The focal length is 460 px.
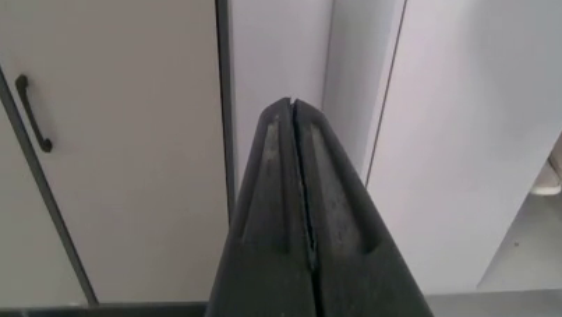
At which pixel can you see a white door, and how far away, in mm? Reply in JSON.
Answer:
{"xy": [495, 116], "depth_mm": 538}

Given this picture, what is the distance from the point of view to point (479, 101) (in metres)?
0.520

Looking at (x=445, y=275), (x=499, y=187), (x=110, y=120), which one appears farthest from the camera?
(x=445, y=275)

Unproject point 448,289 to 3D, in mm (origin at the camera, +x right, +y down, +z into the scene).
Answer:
(282, 221, 797)

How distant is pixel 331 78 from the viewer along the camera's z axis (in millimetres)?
736

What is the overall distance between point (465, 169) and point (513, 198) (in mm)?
105

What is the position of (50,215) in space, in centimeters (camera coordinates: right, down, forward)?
(-30.4, 7.6, 58.9)

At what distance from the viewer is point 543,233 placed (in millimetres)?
889

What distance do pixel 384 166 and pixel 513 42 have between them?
20.0cm

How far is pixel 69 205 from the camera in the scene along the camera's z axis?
1.902 feet

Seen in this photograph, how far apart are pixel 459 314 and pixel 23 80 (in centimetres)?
83.3

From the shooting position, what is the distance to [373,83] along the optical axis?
1.697 ft

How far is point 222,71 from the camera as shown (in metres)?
0.468

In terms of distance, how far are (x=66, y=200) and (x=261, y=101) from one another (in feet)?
1.234

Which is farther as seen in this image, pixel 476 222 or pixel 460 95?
pixel 476 222

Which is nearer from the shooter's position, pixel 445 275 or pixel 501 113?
pixel 501 113

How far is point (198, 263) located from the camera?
2.253ft

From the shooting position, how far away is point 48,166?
531 mm
